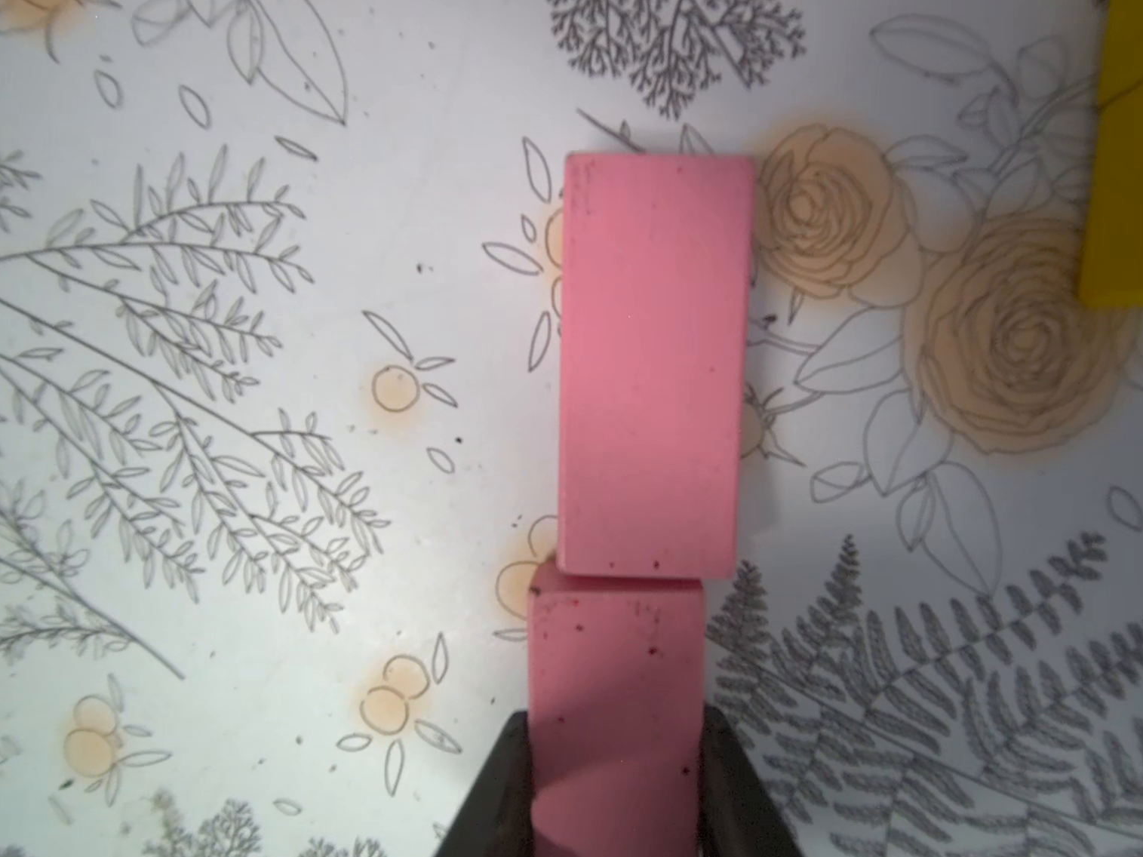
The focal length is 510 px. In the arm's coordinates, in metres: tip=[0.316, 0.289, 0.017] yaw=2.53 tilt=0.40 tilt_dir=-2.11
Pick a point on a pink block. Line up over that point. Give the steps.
Pink block: pixel (616, 683)
Spot straight below the gripper: (613, 739)
Offset right in the picture: about 0.001 m
Offset up in the picture: about 0.016 m
Picture right, in the arm's axes = (cos(yaw), sin(yaw)) = (cos(2.53), sin(2.53)) = (-0.819, 0.574)
Picture up, in the arm's axes = (-sin(yaw), cos(yaw)) = (-0.574, -0.819)
Move = offset right * picture right + offset up * picture up = 0.001 * (-0.819, 0.574) + 0.016 * (-0.574, -0.819) = (-0.010, -0.013) m
Goal = tip + move = (0.316, 0.289) + (-0.010, -0.013) = (0.306, 0.276) m
Length of the move = sqrt((-0.010)^2 + (-0.013)^2) = 0.016 m
Lined up before the move (within 0.02 m)? 0.016 < 0.02, so yes
